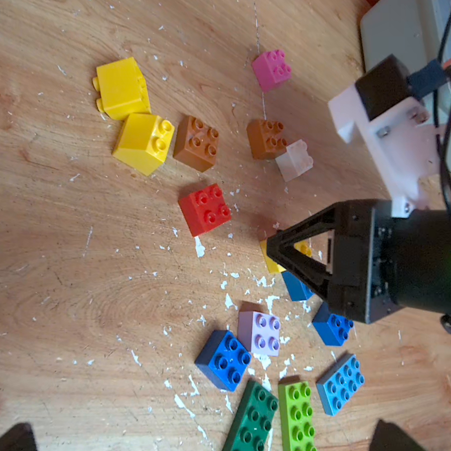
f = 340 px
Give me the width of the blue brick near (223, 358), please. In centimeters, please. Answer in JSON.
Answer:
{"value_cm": 3.8}
